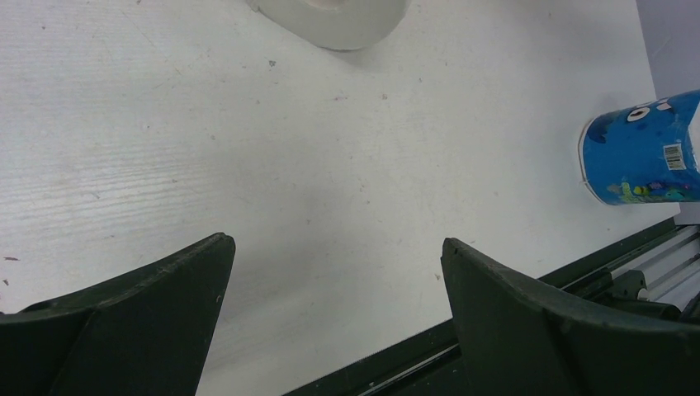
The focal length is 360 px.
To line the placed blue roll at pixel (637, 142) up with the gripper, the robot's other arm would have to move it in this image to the left.
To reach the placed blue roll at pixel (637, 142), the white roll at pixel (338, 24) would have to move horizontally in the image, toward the right.
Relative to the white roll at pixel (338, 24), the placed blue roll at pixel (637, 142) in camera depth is farther.
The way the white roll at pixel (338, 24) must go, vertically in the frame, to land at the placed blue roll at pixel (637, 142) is down.
